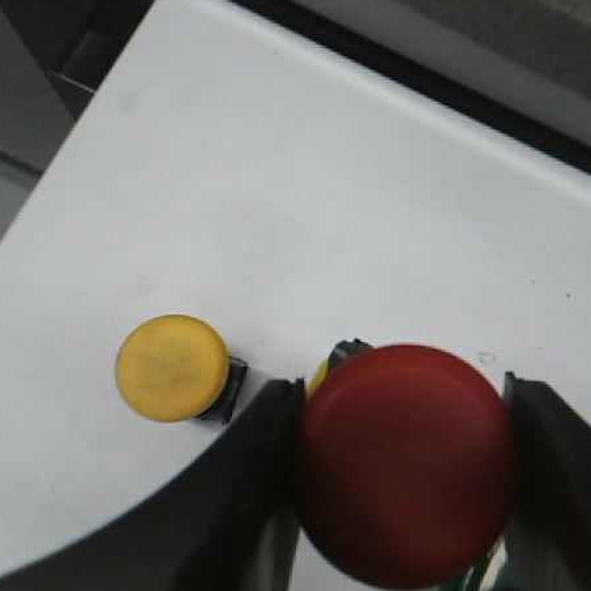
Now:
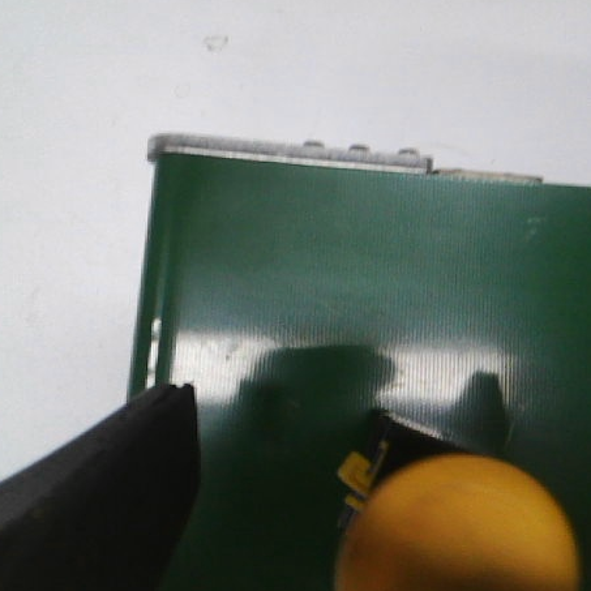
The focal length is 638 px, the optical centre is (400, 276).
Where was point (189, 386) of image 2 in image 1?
on the gripper
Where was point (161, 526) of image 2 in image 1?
on the gripper
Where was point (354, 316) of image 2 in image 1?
out of view
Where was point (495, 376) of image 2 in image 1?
out of view
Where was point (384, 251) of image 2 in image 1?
out of view
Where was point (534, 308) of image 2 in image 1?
out of view
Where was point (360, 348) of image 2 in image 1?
out of view
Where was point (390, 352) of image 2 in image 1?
out of view
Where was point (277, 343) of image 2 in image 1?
out of view
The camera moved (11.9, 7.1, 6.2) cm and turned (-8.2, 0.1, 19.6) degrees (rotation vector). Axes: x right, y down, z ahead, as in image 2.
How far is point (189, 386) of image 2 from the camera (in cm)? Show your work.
In image 1: it moves with the camera, so can't triangulate
Depth by eye: about 10.9 cm
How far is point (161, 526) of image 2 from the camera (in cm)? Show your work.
In image 1: it moves with the camera, so can't triangulate
Depth by eye: about 9.6 cm
